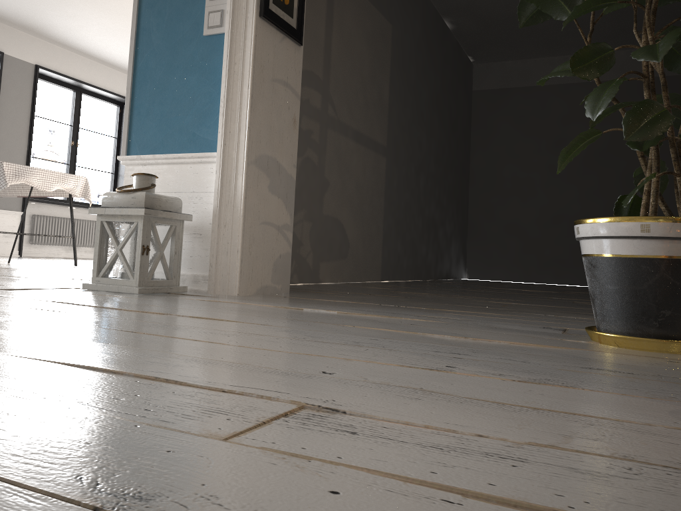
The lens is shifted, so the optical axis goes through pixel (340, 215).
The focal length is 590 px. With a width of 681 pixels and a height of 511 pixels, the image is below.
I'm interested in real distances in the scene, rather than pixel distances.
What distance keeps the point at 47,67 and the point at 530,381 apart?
29.1 feet

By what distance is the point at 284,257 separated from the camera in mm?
2721

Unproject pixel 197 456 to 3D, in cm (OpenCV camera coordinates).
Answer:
(-12, 20, 48)

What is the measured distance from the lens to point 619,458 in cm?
53

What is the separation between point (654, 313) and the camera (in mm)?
1302

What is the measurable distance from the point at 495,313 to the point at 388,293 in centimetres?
105

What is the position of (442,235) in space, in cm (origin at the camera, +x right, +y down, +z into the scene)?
(120, 24, 689)

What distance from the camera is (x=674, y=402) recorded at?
0.78 meters

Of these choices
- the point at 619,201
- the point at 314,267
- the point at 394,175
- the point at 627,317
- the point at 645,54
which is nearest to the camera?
the point at 645,54

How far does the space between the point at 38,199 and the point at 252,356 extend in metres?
8.48

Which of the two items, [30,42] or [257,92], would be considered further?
[30,42]

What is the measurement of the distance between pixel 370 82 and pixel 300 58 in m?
2.04

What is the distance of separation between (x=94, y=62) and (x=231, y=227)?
25.3 feet

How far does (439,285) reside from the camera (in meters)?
5.00

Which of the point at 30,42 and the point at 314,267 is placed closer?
the point at 314,267

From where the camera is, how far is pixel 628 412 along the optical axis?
2.32 feet

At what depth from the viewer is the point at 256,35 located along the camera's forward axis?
8.14 feet

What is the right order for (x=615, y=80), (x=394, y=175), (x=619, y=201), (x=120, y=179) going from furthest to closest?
(x=120, y=179)
(x=394, y=175)
(x=619, y=201)
(x=615, y=80)

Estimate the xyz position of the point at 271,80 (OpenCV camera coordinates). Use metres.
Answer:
(-0.30, -0.59, 2.60)

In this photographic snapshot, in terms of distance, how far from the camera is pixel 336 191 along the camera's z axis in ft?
13.9

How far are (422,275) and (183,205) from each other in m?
3.99

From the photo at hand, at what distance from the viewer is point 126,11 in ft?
23.1

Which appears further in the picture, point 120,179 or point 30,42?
point 120,179
